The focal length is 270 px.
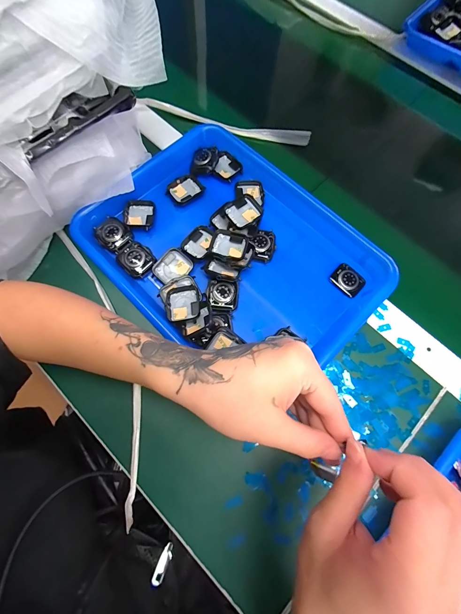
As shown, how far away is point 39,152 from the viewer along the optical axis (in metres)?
0.261

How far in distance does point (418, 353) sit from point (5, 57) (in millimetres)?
472

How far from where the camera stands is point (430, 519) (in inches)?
5.34

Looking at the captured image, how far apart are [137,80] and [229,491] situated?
1.323 ft

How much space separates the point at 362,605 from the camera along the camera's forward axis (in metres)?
0.137

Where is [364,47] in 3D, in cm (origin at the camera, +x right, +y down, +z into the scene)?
(24.0, -46.9, 49.3)

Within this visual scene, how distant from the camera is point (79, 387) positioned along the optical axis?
11.39 inches

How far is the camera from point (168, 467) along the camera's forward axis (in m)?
0.283

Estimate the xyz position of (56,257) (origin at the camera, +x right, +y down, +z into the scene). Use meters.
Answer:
(-0.219, -0.062, 0.343)

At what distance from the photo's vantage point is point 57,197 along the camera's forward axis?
310 millimetres

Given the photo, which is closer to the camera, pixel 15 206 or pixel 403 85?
pixel 15 206

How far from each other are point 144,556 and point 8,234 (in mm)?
380

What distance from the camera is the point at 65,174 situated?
0.987ft

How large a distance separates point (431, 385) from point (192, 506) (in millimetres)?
288

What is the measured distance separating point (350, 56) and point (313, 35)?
0.326 feet

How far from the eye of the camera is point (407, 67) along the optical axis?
0.474 m

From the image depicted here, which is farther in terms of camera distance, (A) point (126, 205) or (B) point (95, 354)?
(A) point (126, 205)

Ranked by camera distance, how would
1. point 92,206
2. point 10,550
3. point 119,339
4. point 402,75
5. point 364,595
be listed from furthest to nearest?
point 402,75 → point 92,206 → point 10,550 → point 119,339 → point 364,595

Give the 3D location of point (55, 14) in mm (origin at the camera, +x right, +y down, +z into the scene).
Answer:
(-136, -227, 212)

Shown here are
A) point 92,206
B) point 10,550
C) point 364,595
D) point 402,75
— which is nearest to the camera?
point 364,595

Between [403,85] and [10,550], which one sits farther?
[403,85]

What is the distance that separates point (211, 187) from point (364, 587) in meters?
0.394

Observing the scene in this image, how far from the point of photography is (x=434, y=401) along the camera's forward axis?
301mm
